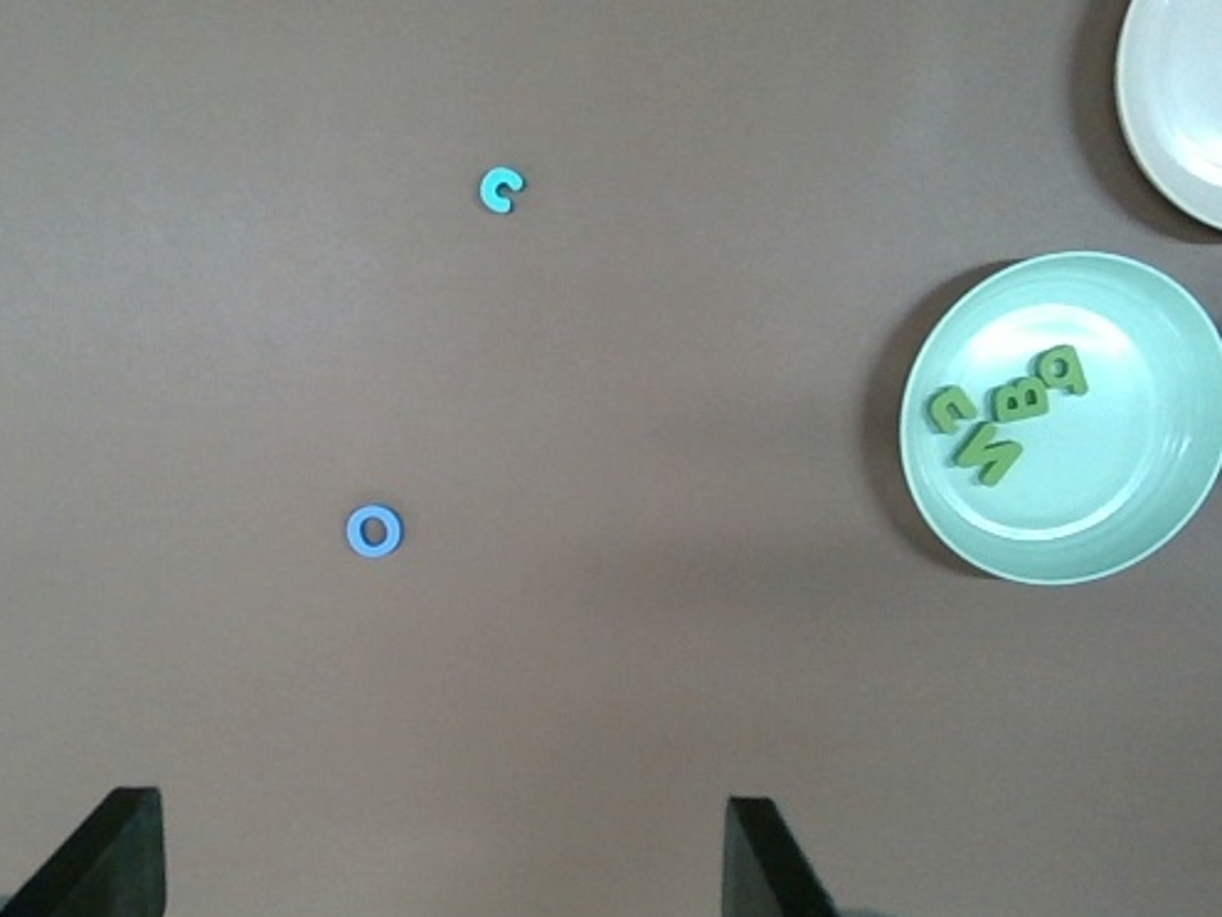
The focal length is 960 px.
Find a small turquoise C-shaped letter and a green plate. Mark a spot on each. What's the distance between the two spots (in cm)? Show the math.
Small turquoise C-shaped letter: at (501, 181), depth ≈ 56.0 cm
Green plate: at (1065, 427), depth ≈ 58.1 cm
Offset in the image plane ≈ 37.4 cm
Depth offset = 58.1 - 56.0 = 2.1 cm
Total distance = sqrt(offset in the image plane^2 + depth offset^2) = sqrt(37.4^2 + 2.1^2) = 37.5 cm
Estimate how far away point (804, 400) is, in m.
0.584
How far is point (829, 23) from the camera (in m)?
0.550
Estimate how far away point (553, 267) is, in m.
0.572
